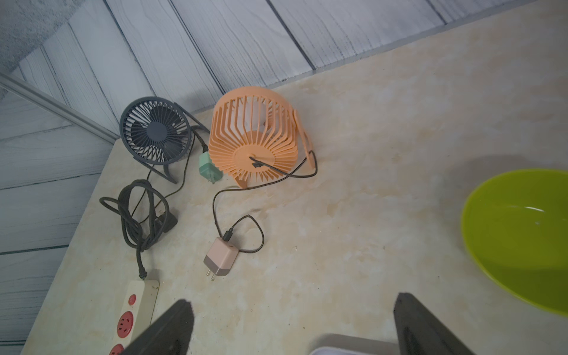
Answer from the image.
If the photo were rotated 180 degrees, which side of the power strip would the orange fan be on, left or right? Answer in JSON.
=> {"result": "left"}
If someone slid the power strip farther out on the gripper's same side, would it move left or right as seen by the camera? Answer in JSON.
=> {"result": "left"}
